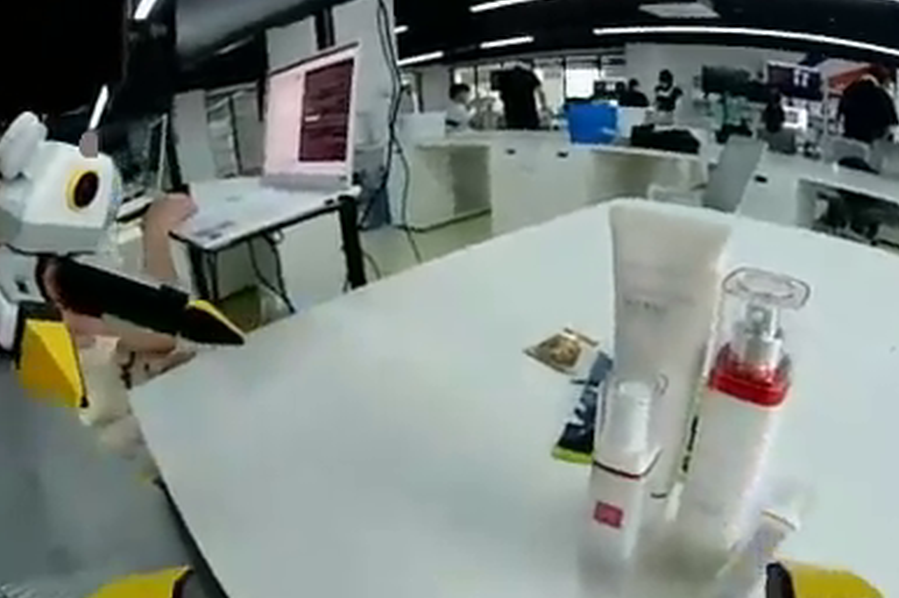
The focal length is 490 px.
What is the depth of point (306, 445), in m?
0.384
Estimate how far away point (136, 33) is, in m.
0.984
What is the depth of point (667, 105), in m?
4.723
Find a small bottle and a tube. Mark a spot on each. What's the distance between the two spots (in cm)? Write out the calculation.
Small bottle: at (625, 450), depth ≈ 21.0 cm
Tube: at (667, 245), depth ≈ 21.0 cm
Gap in the image plane ≈ 9.5 cm
Depth gap = 21.0 − 21.0 = 0.0 cm
Straight-line distance = √(gap in the image plane² + depth gap²) = √(9.5² + 0.0²) = 9.5 cm
